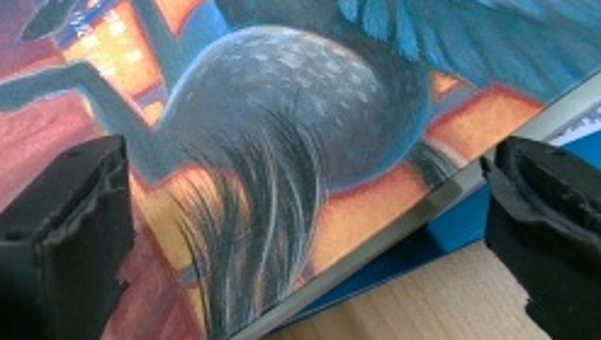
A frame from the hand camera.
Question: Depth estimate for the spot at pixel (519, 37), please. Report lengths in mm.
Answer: 116 millimetres

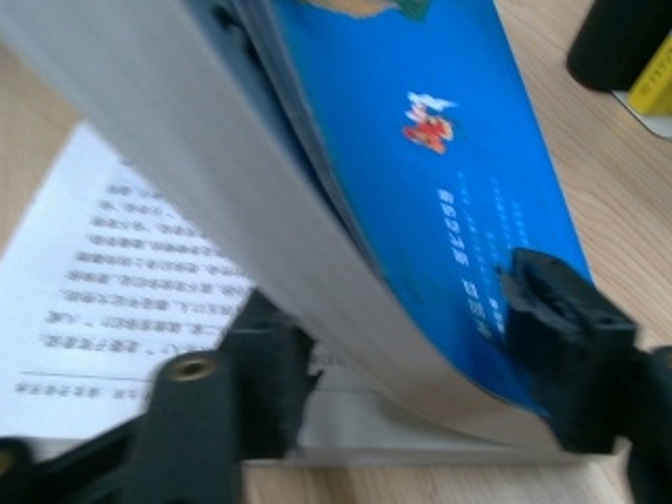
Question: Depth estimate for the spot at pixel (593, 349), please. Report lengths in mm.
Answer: 67 millimetres

